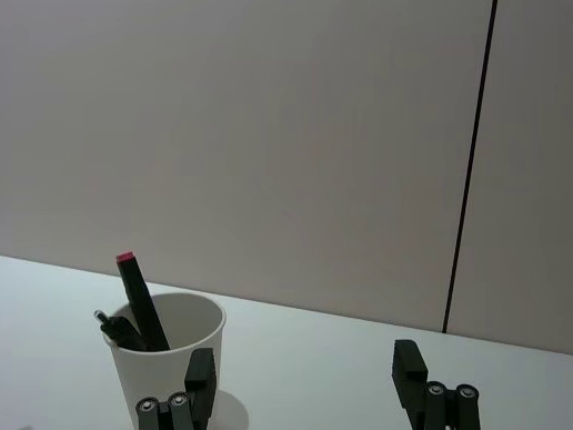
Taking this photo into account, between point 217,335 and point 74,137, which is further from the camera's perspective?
point 74,137

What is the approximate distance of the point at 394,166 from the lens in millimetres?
465

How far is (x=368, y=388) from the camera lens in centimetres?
41.8

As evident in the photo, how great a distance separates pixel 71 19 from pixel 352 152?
0.373 meters

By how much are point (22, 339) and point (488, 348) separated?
0.522 metres

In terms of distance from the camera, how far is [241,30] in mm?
474

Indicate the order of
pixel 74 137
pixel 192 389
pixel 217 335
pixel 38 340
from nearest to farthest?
pixel 192 389 → pixel 217 335 → pixel 38 340 → pixel 74 137

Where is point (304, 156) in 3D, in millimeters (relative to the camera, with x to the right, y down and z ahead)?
(21, -66, 495)

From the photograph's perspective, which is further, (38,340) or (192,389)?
(38,340)

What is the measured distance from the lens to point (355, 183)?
48.5 centimetres

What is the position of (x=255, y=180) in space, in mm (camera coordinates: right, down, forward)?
(-36, -41, 524)

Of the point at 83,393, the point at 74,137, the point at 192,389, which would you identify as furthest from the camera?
the point at 74,137

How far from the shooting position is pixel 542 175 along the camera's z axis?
0.420 meters

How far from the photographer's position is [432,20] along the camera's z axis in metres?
0.412

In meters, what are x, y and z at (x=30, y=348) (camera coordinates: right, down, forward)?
(-0.279, 0.146, 0.474)

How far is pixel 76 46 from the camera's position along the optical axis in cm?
54.1

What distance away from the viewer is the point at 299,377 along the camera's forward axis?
434 mm

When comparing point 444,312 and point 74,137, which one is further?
point 74,137

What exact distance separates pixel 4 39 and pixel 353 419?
612mm

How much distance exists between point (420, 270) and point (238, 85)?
0.293 meters

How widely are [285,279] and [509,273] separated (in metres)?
0.256

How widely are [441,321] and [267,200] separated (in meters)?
0.249

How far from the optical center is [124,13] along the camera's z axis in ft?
1.672
